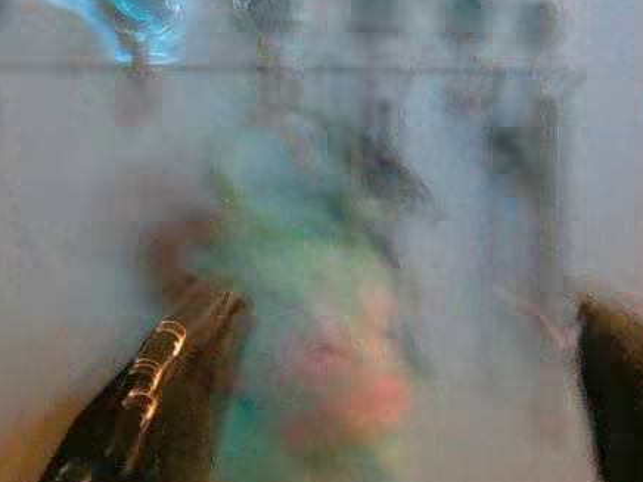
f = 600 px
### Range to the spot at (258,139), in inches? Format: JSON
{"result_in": 7.1}

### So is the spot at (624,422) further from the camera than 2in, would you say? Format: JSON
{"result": true}

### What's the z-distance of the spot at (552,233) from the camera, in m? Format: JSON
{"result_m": 0.256}

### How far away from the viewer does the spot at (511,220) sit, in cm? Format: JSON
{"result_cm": 24.1}

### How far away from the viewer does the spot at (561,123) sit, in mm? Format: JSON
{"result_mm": 252}

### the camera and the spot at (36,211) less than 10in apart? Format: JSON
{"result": true}

